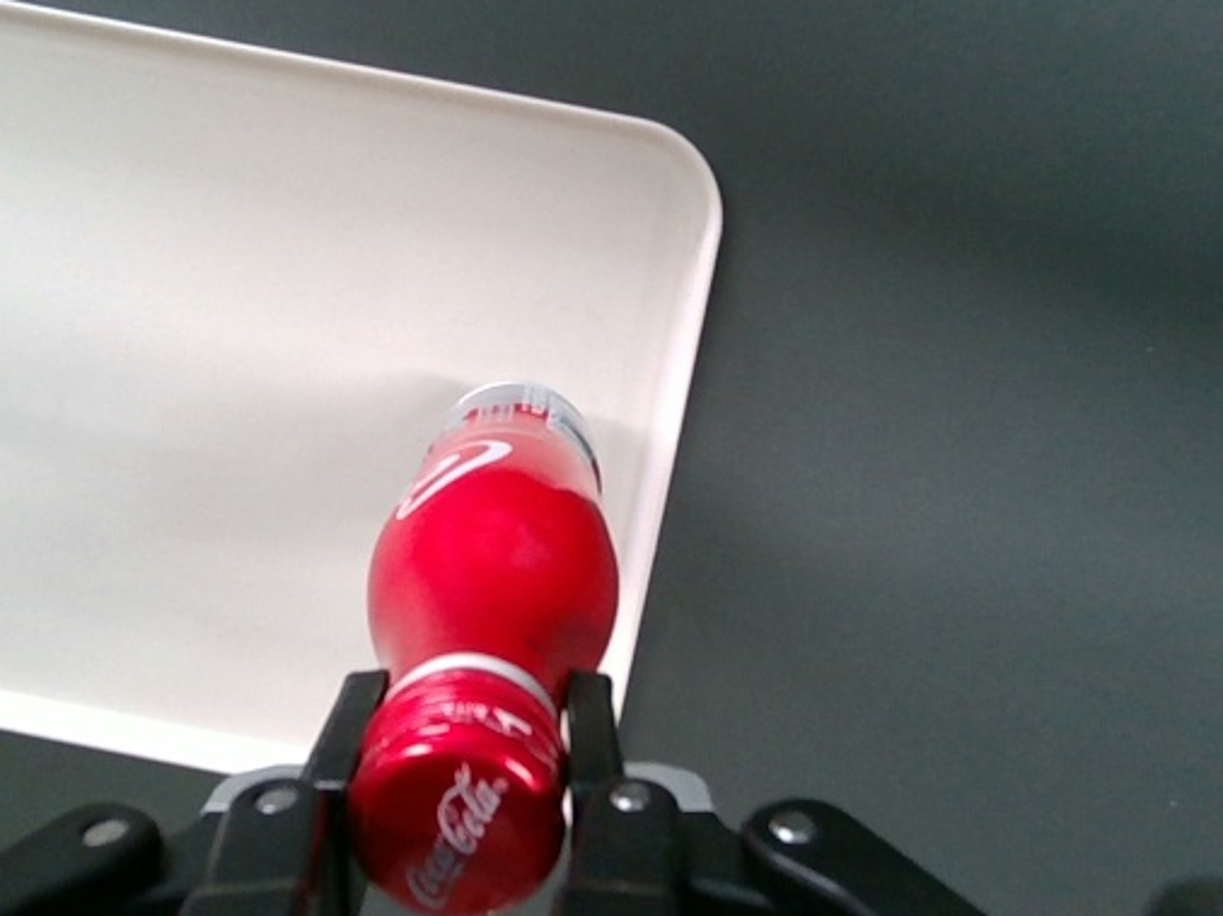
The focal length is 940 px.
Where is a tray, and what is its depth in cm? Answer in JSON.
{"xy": [122, 308], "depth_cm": 35.1}
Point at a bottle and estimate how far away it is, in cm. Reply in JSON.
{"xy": [494, 578], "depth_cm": 16.0}
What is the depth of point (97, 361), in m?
0.35
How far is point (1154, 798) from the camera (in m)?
0.37
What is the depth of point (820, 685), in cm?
36.3
